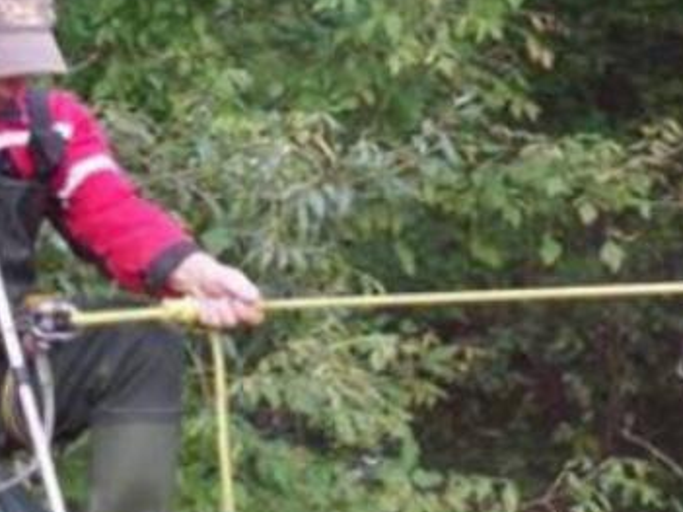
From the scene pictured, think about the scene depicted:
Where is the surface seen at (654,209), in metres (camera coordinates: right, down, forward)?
(1.20, -0.18, 8.82)

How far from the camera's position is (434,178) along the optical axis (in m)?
6.75

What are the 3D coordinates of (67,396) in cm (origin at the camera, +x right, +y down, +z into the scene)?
(-58, 30, 508)

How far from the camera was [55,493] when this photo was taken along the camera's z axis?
4152mm

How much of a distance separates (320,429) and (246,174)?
92 centimetres

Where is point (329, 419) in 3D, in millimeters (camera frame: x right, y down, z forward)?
(-29, 429, 6148)

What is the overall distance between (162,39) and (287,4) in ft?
2.20

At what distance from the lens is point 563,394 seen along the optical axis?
439 inches

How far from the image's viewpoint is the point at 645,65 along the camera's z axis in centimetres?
1294

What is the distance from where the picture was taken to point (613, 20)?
41.4 ft

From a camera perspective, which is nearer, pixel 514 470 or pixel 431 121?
pixel 431 121

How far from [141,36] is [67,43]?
0.22 metres

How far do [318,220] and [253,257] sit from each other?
0.25m

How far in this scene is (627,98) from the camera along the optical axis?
42.2 ft

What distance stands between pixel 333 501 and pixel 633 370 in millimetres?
5056

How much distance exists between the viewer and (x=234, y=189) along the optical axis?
236 inches

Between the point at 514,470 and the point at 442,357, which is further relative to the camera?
the point at 514,470

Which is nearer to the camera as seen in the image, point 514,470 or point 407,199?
point 407,199

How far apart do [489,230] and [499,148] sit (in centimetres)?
34

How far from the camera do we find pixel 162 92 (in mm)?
6874

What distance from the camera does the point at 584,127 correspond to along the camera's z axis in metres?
12.3
